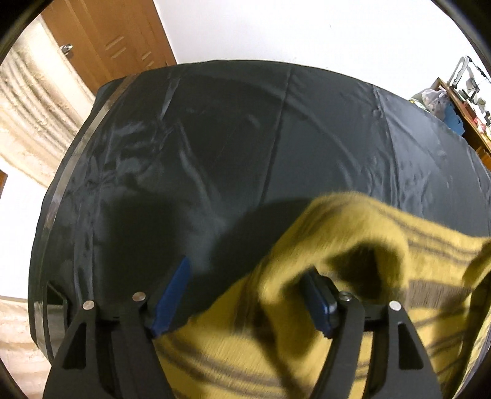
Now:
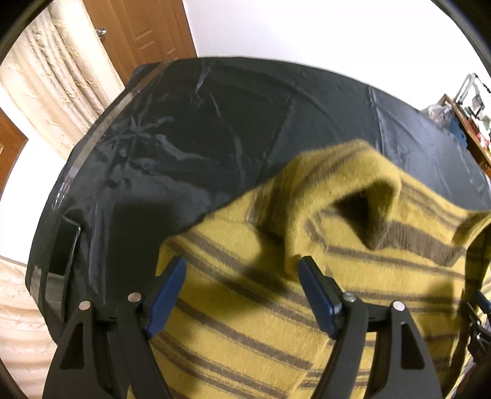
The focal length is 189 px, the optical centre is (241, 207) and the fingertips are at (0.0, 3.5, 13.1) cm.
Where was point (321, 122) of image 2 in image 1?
[320, 142]
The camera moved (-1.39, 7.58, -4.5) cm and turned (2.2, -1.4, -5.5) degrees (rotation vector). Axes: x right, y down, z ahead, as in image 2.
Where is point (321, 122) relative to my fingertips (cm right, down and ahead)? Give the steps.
Same point in image 1: (320, 142)
Lens distortion: too large to triangulate
Depth by eye ≈ 22.5 cm
Right of the camera ≈ 11.1 cm
Down from the camera ≈ -11.8 cm
From the fingertips = (right, down, depth) - fingertips = (11.1, -11.8, 22.5) - (0.0, 3.5, 13.1) = (11.1, -15.3, 9.4) cm
If I closed now, would that point be between the fingertips? no
